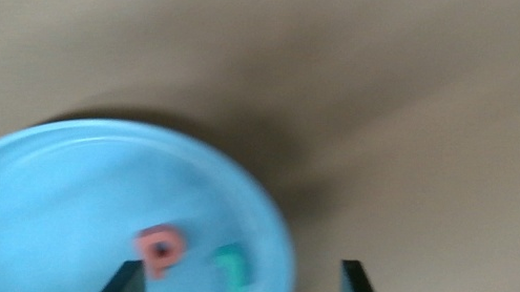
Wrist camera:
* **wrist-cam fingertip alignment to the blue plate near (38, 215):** 0.118 m left and 0.004 m up.
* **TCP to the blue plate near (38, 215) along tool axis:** 0.061 m.
